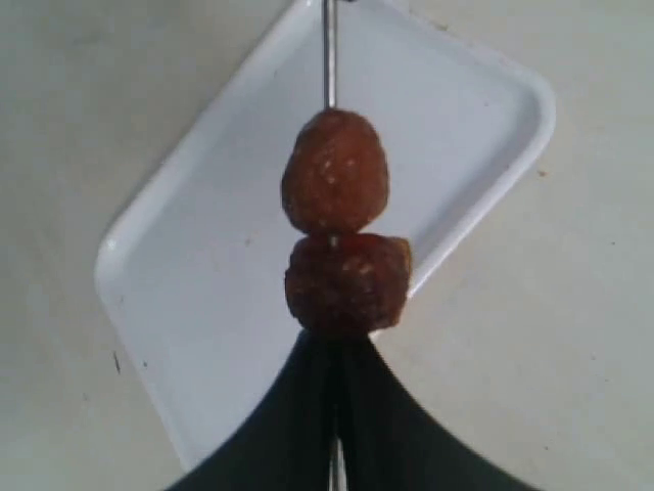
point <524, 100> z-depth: 23.9 centimetres
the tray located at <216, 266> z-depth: 30.2 centimetres
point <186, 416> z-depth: 28.0 centimetres
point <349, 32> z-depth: 30.6 centimetres
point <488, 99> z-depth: 25.0 centimetres
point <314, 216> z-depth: 10.0 centimetres
